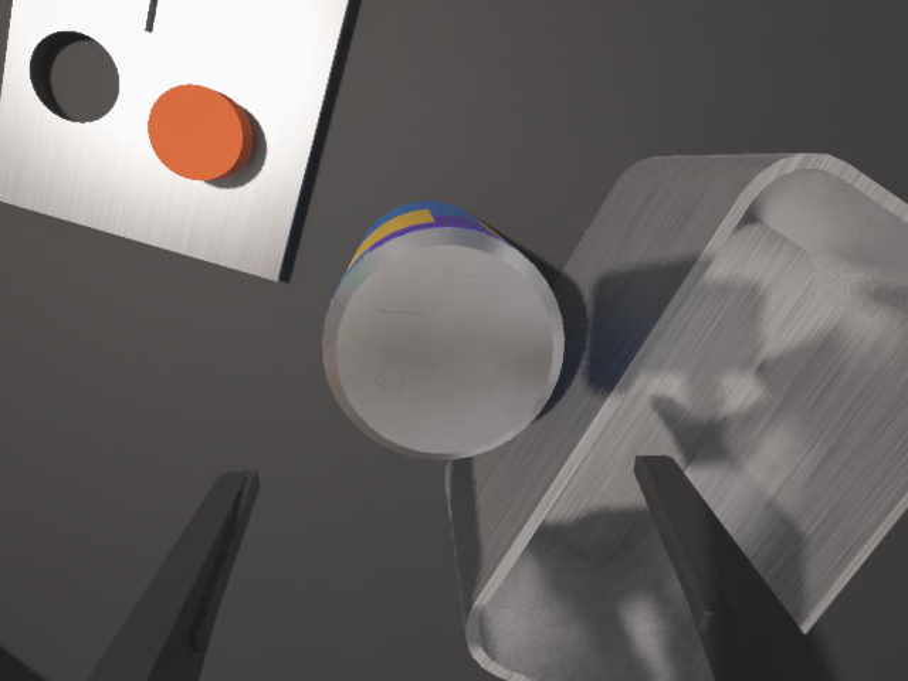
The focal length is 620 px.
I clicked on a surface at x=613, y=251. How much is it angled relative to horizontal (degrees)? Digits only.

90

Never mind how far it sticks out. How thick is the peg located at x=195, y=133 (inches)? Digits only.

1.4

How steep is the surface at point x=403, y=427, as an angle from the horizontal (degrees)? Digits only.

0

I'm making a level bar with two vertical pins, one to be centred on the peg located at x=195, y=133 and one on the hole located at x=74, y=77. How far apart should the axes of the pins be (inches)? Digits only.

2.1

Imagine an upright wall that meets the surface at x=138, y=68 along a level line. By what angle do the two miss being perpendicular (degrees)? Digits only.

0

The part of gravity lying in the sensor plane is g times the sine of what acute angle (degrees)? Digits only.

17

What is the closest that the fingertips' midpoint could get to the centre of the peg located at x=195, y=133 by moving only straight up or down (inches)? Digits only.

4.6

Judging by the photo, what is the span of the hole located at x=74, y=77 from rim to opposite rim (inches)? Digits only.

1.3

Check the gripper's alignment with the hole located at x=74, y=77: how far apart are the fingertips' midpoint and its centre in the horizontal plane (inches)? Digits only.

6.6

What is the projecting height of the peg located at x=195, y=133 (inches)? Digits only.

0.7

